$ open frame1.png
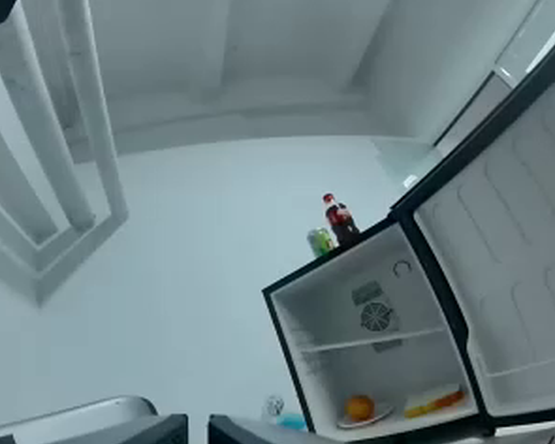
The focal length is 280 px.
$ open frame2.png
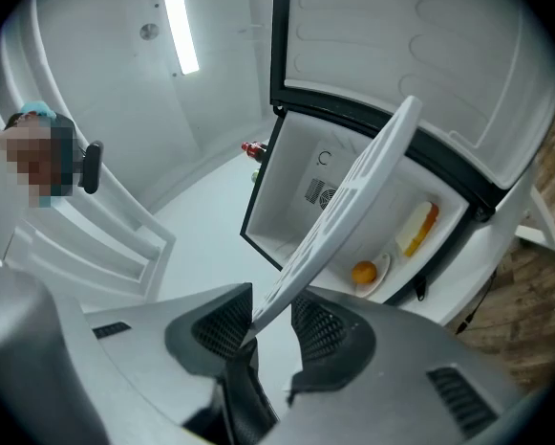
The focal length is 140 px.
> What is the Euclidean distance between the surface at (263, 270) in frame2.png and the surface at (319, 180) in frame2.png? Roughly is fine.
674 millimetres
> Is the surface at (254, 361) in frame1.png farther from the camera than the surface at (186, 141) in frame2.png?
no
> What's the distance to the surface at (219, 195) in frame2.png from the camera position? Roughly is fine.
1330 millimetres
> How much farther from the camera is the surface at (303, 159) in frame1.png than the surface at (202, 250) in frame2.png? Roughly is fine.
991 millimetres
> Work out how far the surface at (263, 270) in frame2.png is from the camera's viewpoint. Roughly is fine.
921 millimetres
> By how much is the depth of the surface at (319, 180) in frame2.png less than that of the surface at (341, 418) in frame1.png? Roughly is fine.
180 millimetres
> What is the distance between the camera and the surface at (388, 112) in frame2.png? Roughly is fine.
138 millimetres
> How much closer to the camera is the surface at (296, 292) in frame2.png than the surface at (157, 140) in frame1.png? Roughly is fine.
1879 millimetres
